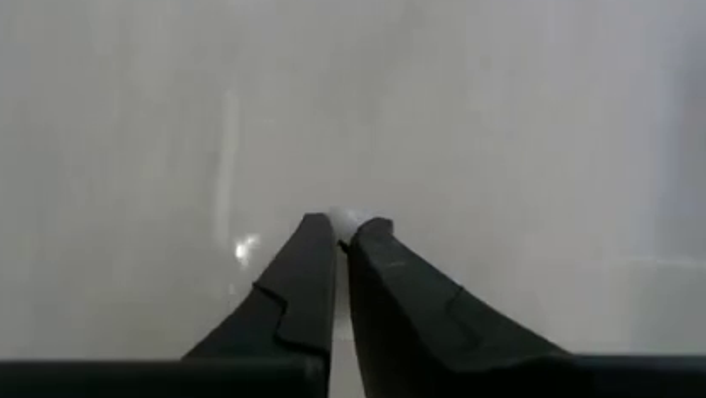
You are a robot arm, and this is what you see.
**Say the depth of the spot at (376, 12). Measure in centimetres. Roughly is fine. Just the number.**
14

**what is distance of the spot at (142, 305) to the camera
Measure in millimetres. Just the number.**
127

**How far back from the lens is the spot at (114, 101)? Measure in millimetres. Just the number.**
133

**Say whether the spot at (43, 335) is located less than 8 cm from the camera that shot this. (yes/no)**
no

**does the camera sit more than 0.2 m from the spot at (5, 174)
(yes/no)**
no

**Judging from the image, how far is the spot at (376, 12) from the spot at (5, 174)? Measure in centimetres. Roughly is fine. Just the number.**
10

